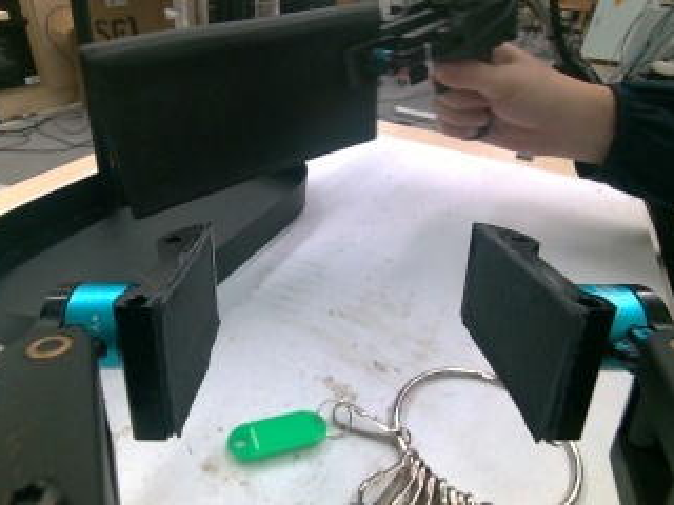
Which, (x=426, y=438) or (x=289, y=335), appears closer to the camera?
(x=426, y=438)

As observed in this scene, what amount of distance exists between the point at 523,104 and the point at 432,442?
0.264m

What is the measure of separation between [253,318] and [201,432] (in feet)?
0.278

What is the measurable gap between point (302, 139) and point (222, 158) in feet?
0.194

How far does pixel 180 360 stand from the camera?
0.262ft

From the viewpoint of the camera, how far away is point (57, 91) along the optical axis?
2.375m

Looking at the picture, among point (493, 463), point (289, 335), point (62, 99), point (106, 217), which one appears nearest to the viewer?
point (493, 463)

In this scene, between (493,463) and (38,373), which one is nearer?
(38,373)

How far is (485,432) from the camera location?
23.6 cm

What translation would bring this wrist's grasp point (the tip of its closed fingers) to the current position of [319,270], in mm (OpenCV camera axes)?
(-14, 6, 224)

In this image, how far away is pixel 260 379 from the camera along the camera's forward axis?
0.248 meters

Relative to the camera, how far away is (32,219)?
0.325 metres

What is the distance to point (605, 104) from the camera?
0.381m

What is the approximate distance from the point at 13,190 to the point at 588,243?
54.3 cm

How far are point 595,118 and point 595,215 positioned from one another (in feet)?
0.365

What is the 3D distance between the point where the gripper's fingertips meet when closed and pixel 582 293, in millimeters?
53

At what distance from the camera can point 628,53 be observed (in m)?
3.575

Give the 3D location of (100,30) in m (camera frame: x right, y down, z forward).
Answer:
(-1.157, -1.085, 2.132)

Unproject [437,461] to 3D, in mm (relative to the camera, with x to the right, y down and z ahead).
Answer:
(47, 99, 219)

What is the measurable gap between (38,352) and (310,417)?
18.0cm

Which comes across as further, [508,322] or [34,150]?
[34,150]

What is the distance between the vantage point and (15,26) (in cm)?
214.6

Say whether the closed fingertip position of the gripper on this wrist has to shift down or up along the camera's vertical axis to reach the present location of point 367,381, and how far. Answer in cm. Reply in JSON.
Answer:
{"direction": "down", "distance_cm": 6.4}

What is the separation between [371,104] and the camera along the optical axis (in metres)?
0.334

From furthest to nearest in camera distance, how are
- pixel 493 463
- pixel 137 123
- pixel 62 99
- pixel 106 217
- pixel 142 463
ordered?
pixel 62 99, pixel 106 217, pixel 137 123, pixel 493 463, pixel 142 463

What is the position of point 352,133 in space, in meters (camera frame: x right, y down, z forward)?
(0.011, -0.087, 0.336)

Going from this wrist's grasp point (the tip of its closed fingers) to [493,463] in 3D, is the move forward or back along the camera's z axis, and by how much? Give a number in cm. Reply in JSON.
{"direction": "forward", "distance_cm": 10.8}
